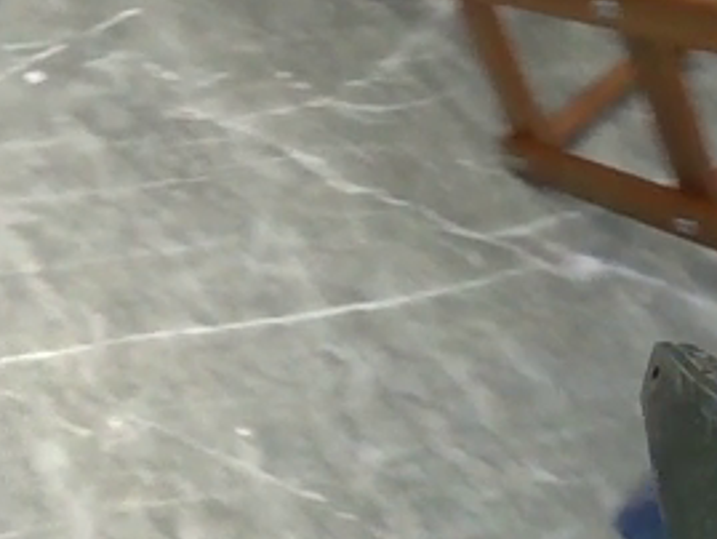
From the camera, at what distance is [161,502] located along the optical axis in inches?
19.86

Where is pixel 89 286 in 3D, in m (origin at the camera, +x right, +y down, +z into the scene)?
(-0.124, 0.008, 0.532)

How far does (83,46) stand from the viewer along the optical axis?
22.48 inches

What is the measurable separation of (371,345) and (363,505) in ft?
0.239

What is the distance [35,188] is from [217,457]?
0.154 metres

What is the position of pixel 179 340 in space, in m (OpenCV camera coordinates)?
(-0.082, 0.032, 0.529)

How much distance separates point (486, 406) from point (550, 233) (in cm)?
9.3

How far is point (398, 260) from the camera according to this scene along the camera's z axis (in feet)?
1.817

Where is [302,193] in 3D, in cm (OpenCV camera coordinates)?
(-2.7, -3.7, 55.9)

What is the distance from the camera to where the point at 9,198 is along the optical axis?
541mm

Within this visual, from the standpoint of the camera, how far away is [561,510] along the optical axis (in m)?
0.523

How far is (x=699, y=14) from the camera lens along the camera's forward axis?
39.3 cm

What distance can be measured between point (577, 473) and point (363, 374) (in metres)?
0.106

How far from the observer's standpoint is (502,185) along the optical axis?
57.2cm

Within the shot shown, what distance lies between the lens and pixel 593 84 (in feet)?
1.952

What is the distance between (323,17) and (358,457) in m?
0.226

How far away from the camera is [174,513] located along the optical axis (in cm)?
50.3
